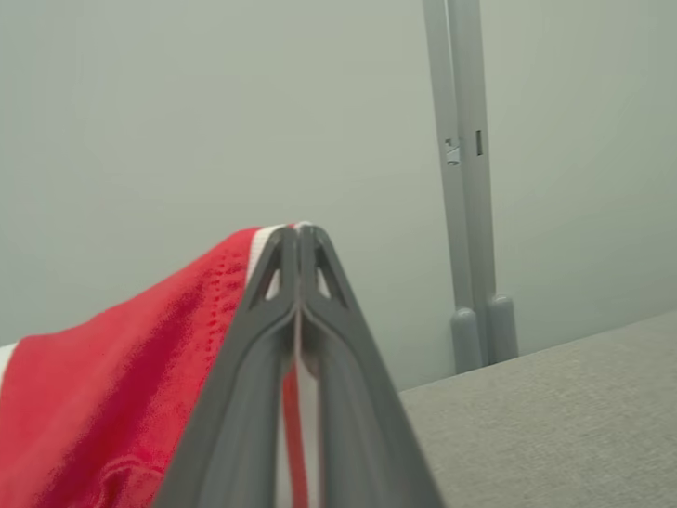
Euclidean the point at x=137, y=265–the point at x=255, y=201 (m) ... 0.17
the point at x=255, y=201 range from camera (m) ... 0.57
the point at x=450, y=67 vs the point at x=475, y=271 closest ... point at x=450, y=67
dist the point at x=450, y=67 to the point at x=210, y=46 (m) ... 0.31
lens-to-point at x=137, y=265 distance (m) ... 0.56
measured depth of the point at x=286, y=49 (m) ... 0.52
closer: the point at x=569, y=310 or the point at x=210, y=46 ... point at x=210, y=46
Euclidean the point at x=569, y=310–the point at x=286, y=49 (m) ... 0.60
